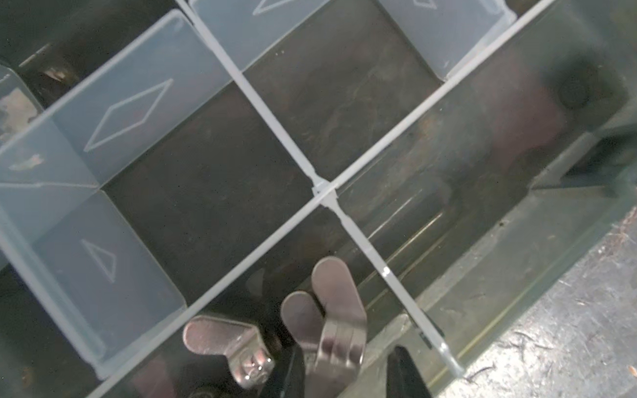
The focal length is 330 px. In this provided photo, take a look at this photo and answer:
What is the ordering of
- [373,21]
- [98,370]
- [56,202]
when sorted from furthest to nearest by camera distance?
[373,21] → [56,202] → [98,370]

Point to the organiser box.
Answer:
[578,223]

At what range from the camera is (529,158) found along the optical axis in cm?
14.4

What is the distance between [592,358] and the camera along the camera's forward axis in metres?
0.146

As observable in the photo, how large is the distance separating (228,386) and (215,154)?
93 mm

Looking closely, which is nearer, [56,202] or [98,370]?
[98,370]

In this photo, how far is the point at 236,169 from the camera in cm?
14.7

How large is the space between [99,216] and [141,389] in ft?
0.230

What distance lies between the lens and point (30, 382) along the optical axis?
0.151 meters

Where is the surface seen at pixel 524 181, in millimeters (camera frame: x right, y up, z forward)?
(95, 8, 144)

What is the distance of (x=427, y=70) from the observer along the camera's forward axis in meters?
0.144

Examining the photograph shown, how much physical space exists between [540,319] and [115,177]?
0.652 feet

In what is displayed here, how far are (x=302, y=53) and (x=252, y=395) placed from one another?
0.135 meters

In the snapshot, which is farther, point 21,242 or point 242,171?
point 242,171

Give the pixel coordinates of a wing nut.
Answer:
(334, 304)

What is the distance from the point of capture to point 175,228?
14.8 centimetres

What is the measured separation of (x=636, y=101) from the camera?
5.44 inches

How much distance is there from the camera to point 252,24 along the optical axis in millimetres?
119

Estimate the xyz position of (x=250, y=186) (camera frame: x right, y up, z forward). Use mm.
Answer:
(-30, 6, 147)
